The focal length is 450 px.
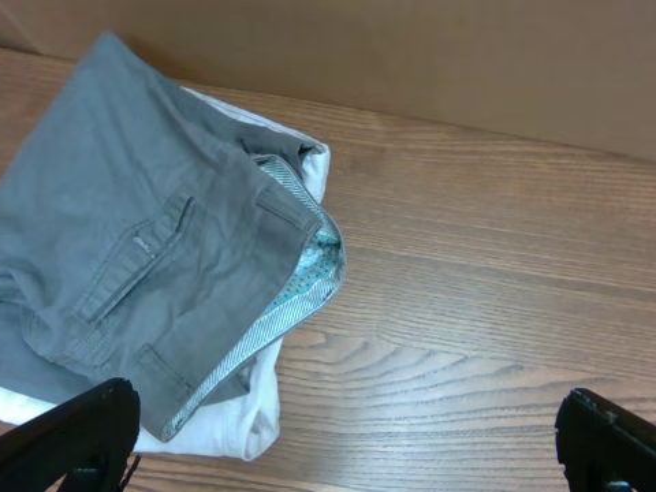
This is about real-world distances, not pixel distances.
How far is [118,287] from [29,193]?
106 mm

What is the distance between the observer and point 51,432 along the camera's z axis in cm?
7.1

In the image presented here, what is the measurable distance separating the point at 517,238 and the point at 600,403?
40.0cm

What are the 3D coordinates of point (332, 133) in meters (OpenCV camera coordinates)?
(0.006, -0.123, 0.486)

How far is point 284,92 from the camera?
490 millimetres

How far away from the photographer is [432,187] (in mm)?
468

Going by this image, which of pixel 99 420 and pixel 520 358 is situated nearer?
pixel 99 420

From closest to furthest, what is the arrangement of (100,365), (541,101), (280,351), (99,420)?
(99,420) < (100,365) < (280,351) < (541,101)

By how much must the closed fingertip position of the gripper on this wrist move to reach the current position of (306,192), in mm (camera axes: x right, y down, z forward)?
(-19, -73, 231)

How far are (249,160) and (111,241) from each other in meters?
0.117

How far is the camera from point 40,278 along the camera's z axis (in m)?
0.318

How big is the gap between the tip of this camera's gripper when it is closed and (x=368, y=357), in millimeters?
316

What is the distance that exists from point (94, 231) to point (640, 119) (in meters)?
0.507

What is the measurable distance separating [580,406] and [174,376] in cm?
28.2

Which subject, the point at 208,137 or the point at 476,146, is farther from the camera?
the point at 476,146

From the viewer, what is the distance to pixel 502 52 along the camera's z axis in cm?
38.0

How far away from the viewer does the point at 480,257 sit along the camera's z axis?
441 mm

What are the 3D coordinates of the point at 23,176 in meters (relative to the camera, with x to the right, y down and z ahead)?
(-0.233, -0.053, 0.352)

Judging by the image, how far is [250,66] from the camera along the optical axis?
1.506 ft

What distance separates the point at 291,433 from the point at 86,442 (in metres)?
0.323

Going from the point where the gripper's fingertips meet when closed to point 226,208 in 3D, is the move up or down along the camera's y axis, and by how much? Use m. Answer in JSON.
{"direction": "up", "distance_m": 0.062}

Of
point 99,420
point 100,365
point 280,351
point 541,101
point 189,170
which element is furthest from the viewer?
point 541,101

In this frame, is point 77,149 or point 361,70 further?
point 361,70

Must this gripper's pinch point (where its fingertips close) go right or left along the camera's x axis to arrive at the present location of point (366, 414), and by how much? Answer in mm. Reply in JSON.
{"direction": "right", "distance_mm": 30}

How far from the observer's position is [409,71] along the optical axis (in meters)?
0.424

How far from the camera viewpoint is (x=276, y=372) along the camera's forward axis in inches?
15.55

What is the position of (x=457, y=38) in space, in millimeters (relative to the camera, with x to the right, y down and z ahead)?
(111, -178, 374)
